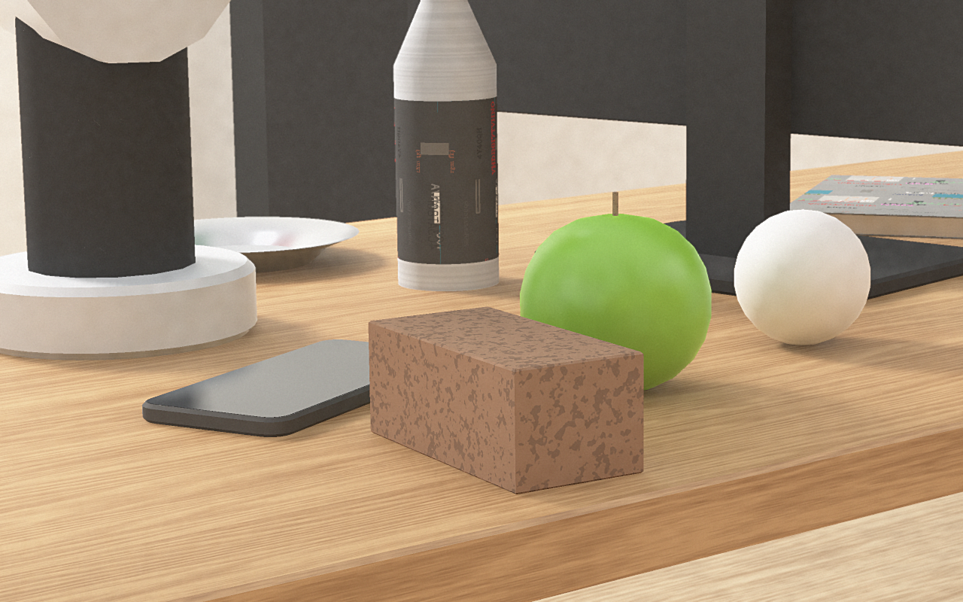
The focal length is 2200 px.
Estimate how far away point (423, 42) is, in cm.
119.4
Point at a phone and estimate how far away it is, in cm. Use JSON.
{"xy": [272, 393], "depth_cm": 92.7}
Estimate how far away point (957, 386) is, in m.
0.959
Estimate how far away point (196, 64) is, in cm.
375.2
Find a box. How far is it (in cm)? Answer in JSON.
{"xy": [507, 397], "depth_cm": 79.2}
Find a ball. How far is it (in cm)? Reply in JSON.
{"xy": [802, 277], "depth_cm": 101.7}
